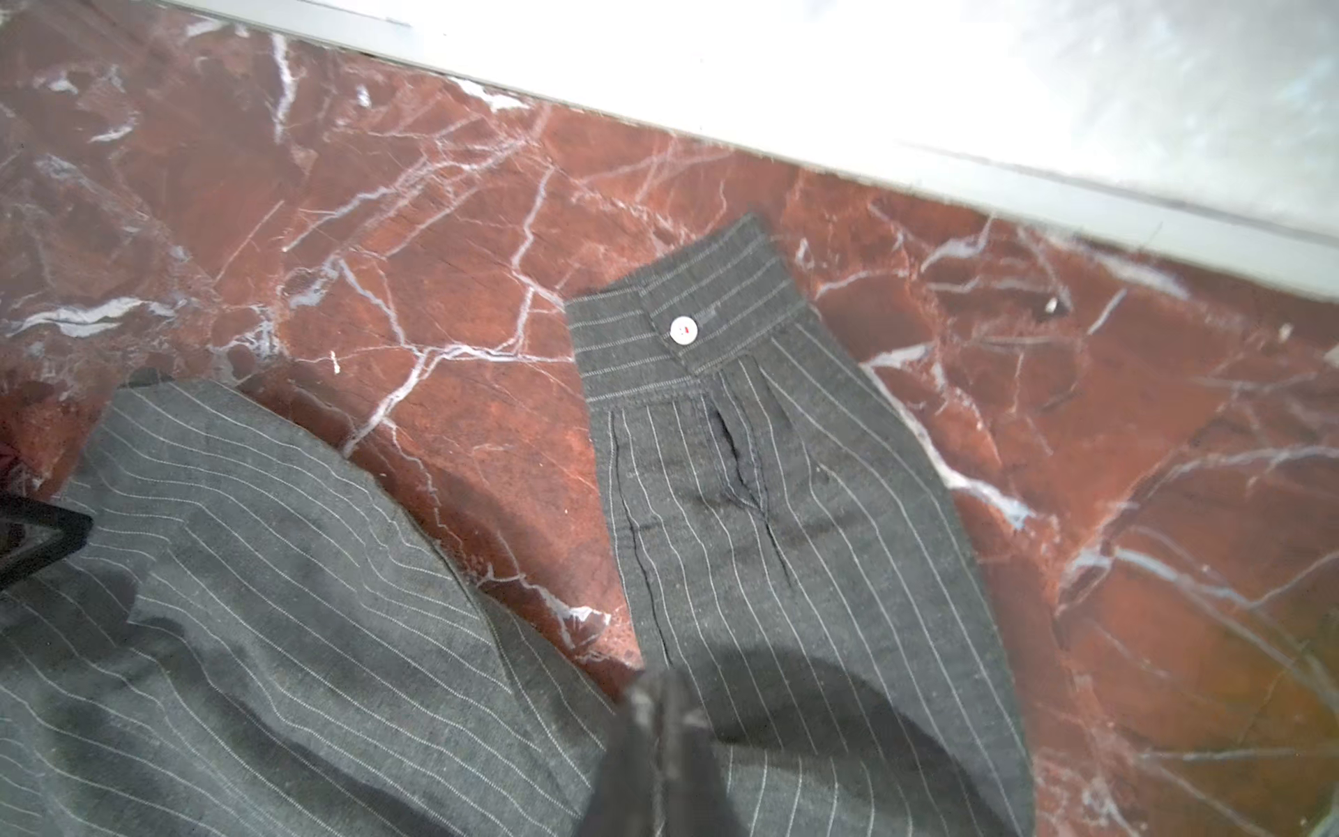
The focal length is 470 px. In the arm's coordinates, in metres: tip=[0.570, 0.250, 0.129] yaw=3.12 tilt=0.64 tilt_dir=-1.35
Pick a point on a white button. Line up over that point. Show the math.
White button: at (681, 329)
Where the gripper would land: (692, 590)
Gap right in the image ≈ -0.002 m
Gap up in the image ≈ 0.107 m
Image right, in the arm's axes = (cos(yaw), sin(yaw)) = (cos(3.12), sin(3.12)) = (-1.000, 0.022)
Image up, in the arm's axes = (-sin(yaw), cos(yaw)) = (-0.022, -1.000)
Move = gap right × image right + gap up × image up = -0.002 × (-1.000, 0.022) + 0.107 × (-0.022, -1.000) = (0.000, -0.107) m
New position = tip + move = (0.570, 0.250) + (0.000, -0.107) = (0.570, 0.143) m
Length of the move = √(0.000² + (-0.107)²) = 0.107 m
Already lined up (within 0.02 m)? 0.107 ≥ 0.02, so no
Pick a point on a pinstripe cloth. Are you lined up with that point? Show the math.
Pinstripe cloth: at (258, 669)
Where the gripper would land: (692, 590)
Gap right in the image ≈ -0.206 m
Gap up in the image ≈ -0.037 m
Image right, in the arm's axes = (cos(yaw), sin(yaw)) = (cos(3.12), sin(3.12)) = (-1.000, 0.022)
Image up, in the arm's axes = (-sin(yaw), cos(yaw)) = (-0.022, -1.000)
Move = gap right × image right + gap up × image up = -0.206 × (-1.000, 0.022) + (-0.037) × (-0.022, -1.000) = (0.207, 0.032) m
New position = tip + move = (0.570, 0.250) + (0.207, 0.032) = (0.777, 0.282) m
Length of the move = √(0.207² + 0.032²) = 0.209 m
Lined up (within 0.02 m)? 0.209 ≥ 0.02, so no
